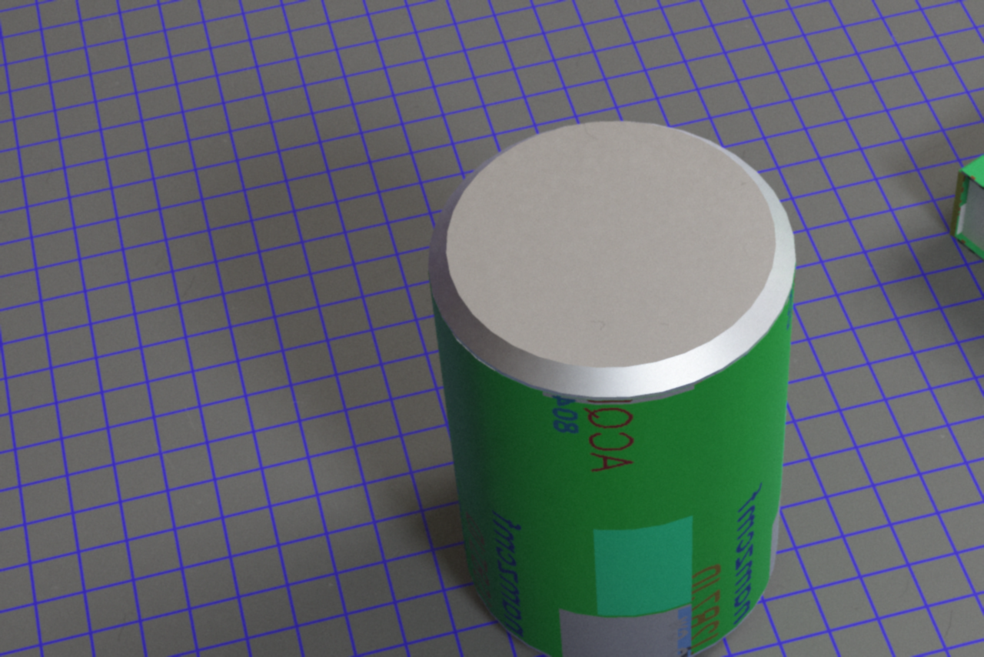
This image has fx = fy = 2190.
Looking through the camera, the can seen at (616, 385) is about 418 mm away.
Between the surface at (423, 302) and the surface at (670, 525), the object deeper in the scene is the surface at (423, 302).
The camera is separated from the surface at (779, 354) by 440 mm.
